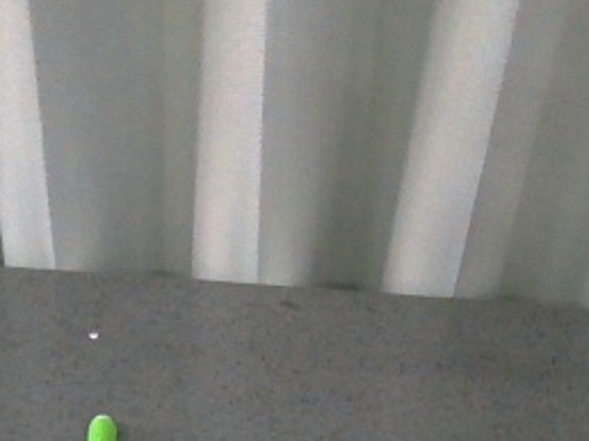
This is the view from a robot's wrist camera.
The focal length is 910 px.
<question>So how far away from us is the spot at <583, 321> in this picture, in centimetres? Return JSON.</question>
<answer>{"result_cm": 68.8}</answer>
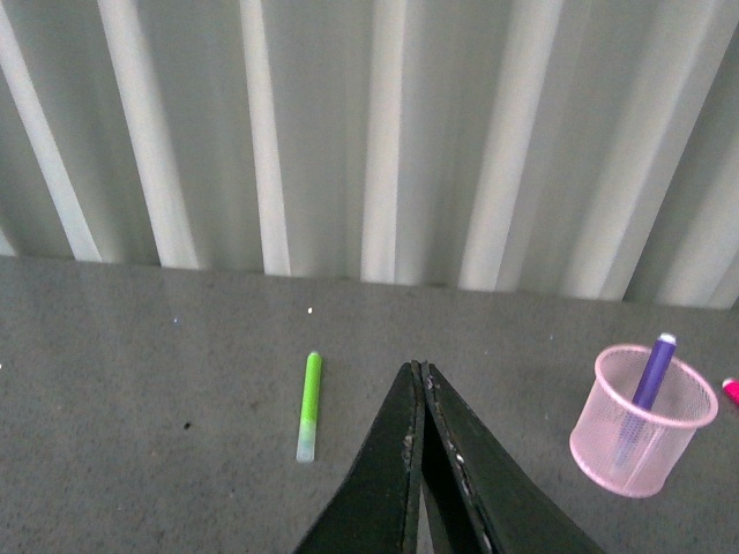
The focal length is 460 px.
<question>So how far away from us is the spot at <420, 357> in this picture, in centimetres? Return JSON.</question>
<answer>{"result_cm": 53.7}</answer>
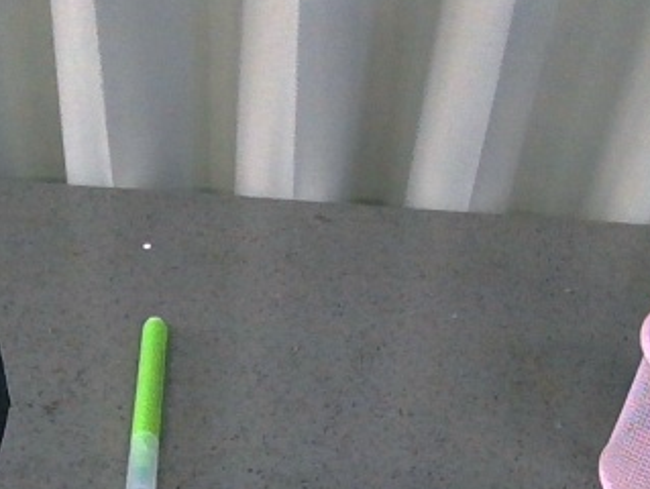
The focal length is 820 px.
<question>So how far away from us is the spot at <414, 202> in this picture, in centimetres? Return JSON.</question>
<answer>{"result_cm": 70.9}</answer>
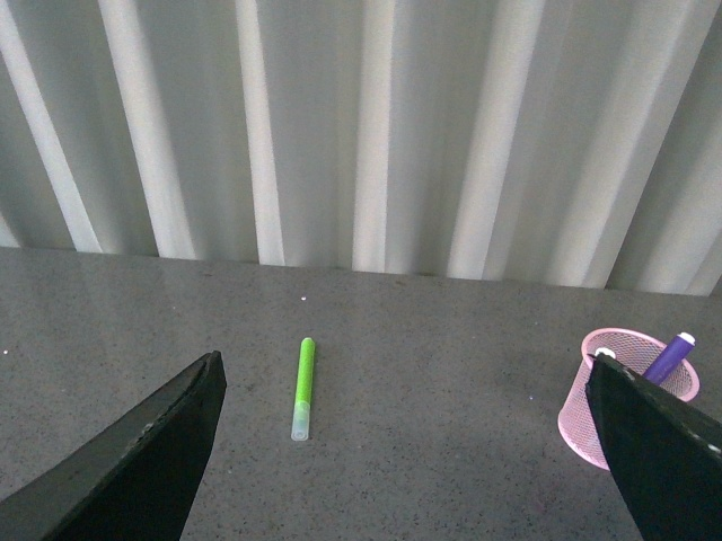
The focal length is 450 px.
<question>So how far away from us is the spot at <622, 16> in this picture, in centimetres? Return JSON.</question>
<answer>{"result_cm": 50.8}</answer>
